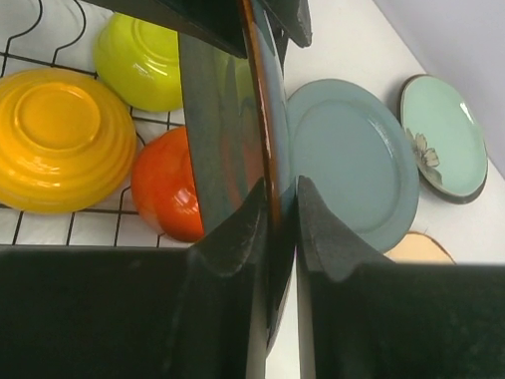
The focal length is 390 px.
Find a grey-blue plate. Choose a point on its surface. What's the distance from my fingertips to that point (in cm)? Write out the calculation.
Where the fingertips would meet: at (281, 190), depth ≈ 14.9 cm
Grey-blue plate: at (349, 144), depth ≈ 49.4 cm
Ahead = object depth - fingertip depth = 49.4 - 14.9 = 34.5 cm
Right of the fingertips ≈ 8.3 cm
Down from the fingertips ≈ -1.8 cm
Distance = sqrt(ahead^2 + right^2 + down^2) = sqrt(34.5^2 + 8.3^2 + (-1.8)^2) = 35.5 cm
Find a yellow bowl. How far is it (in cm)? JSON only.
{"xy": [50, 137], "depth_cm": 27.7}
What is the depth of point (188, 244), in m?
0.346
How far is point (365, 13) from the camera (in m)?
0.653
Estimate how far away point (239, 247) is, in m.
0.084
